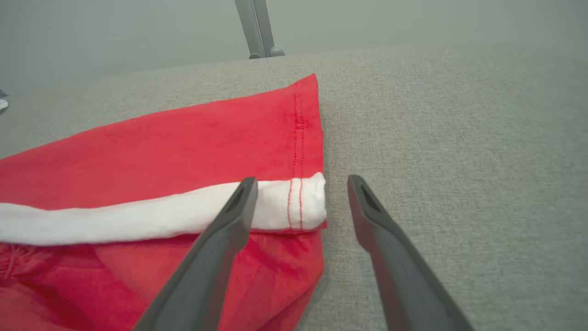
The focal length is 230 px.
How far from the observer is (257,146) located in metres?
0.164

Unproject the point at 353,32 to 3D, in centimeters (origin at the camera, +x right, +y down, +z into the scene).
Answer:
(15.4, -34.0, 57.6)

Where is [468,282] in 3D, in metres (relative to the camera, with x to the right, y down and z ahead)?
(0.092, 0.062, 0.116)

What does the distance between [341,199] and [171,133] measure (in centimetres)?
13.9

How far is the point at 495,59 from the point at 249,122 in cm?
28.9

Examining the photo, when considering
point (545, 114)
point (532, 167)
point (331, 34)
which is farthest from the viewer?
point (331, 34)

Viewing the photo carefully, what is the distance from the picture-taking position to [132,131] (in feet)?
0.595

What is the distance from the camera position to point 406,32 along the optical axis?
56.4cm

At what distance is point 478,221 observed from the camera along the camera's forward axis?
5.29 inches

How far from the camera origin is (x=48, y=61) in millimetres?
678

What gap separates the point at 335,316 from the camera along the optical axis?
0.377 ft

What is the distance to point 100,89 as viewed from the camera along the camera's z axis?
0.319 meters

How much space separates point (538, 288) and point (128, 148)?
0.903 feet

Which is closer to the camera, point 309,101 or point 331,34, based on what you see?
point 309,101

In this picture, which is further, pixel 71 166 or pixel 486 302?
pixel 71 166

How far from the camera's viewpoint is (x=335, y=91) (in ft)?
0.771

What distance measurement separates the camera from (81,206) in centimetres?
15.0

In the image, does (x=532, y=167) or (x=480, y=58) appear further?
(x=480, y=58)

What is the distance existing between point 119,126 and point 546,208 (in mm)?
313

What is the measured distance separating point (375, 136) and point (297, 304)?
13.6 cm

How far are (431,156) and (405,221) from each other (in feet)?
0.197

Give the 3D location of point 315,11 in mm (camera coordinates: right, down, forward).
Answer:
(54, -375, 548)

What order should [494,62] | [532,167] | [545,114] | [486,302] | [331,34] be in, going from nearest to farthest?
[486,302]
[532,167]
[545,114]
[494,62]
[331,34]
